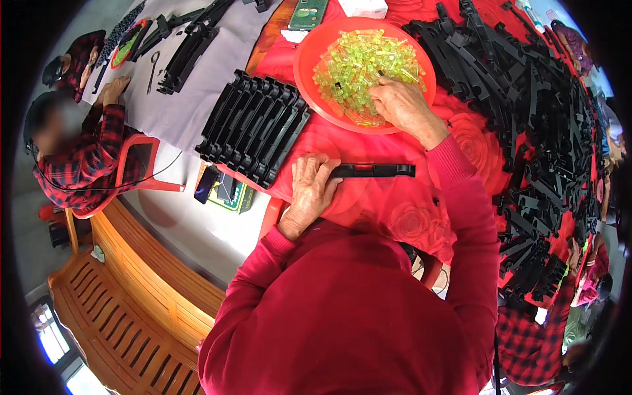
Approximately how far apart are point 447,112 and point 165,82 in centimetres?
68.1

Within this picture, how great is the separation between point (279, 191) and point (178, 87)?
1.281 feet

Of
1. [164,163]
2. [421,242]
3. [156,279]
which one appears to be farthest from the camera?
[164,163]

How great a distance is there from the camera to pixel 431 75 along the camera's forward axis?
27.8 centimetres

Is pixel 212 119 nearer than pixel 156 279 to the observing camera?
Yes

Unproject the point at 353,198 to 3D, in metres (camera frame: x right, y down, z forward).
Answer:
(0.058, -0.013, 0.389)

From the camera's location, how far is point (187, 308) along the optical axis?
720 millimetres

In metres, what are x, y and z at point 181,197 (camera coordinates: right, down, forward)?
(-0.841, -0.048, 0.994)

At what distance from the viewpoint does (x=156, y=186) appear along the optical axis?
3.351ft

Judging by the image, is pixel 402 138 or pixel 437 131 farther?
pixel 402 138

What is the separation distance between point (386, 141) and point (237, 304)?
38.8cm

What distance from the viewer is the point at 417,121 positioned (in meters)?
0.245

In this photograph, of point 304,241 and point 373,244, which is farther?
point 304,241

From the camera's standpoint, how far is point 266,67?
34.3 cm

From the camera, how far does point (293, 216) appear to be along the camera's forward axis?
35.7 cm

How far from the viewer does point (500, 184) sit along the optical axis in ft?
1.254

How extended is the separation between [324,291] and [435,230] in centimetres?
29.9

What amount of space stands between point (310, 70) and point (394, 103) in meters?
0.174

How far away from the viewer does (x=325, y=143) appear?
375 millimetres

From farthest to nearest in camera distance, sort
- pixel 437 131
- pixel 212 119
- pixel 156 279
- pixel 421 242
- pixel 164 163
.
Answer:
pixel 164 163 > pixel 156 279 > pixel 421 242 > pixel 212 119 > pixel 437 131

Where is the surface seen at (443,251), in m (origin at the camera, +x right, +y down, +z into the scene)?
(0.292, 0.111, 0.419)

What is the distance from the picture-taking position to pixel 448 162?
0.241m

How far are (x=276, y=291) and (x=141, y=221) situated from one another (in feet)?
4.961
